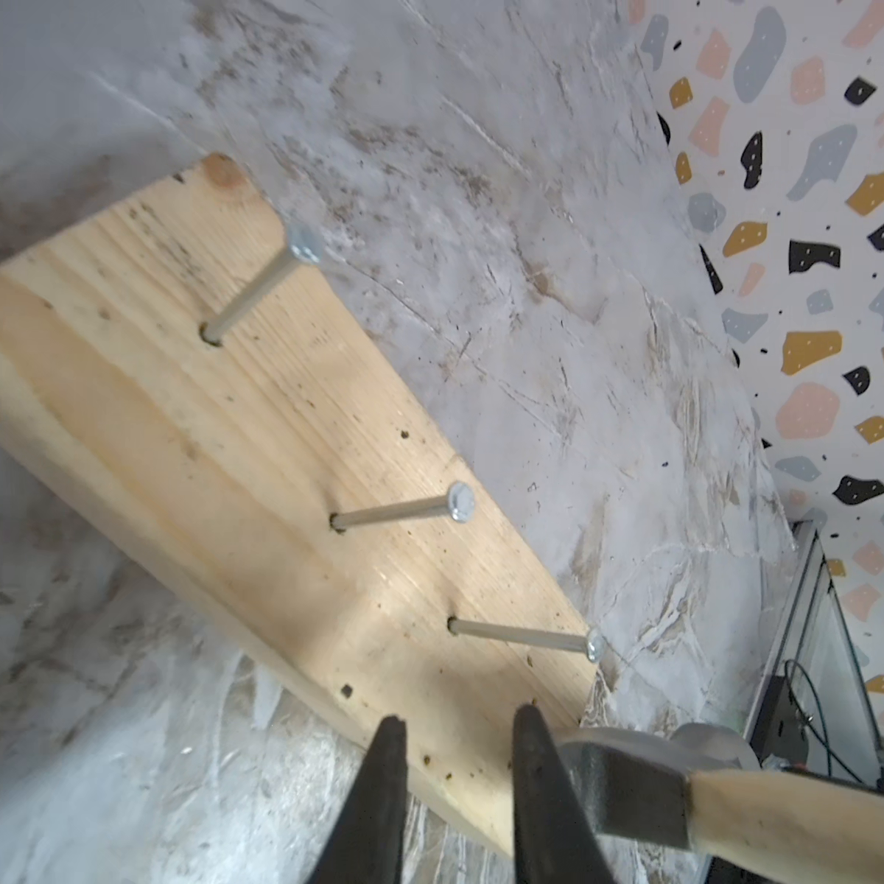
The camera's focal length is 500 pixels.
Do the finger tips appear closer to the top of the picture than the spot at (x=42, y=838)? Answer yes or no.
yes
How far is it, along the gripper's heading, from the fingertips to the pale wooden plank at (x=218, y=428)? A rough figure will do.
about 4 centimeters
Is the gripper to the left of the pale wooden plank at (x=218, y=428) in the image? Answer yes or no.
no
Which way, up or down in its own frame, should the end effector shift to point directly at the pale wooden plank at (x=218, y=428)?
up
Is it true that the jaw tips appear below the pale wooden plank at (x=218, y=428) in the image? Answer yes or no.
yes
